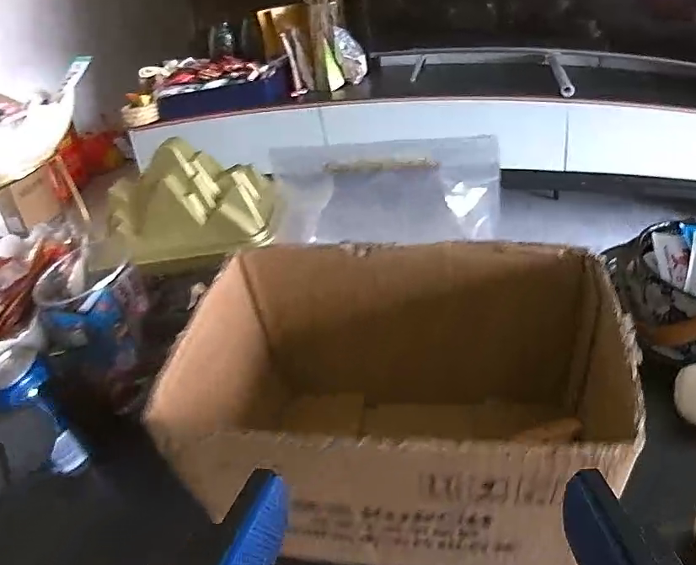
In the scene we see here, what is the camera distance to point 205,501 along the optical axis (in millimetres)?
277

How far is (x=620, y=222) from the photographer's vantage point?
1.33 meters

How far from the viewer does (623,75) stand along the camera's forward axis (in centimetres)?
129.6

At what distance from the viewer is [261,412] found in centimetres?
37.2

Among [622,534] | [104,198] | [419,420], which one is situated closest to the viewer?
[622,534]

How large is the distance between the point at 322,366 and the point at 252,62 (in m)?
1.32

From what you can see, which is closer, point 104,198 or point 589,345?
point 589,345

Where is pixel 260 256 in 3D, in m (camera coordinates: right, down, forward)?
(-0.059, -0.018, 0.346)

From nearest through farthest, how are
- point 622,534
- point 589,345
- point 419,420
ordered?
point 622,534 < point 589,345 < point 419,420

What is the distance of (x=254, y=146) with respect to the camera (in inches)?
56.33

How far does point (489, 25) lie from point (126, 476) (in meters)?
1.46

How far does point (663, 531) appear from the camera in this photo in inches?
10.67

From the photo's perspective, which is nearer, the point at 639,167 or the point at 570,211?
the point at 639,167

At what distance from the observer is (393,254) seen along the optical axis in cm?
32.1

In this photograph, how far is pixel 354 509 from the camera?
0.24 metres

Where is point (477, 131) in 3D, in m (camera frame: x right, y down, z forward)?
(0.321, -0.393, 1.268)

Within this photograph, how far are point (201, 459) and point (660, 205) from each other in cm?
156.8

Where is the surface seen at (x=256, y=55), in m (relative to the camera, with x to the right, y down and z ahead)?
(-0.315, -0.738, 1.566)

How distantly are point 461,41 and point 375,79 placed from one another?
28.4 cm

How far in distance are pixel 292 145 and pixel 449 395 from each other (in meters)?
1.15

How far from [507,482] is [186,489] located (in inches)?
10.74

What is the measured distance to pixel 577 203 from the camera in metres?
1.43

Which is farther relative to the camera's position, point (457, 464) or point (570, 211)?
point (570, 211)
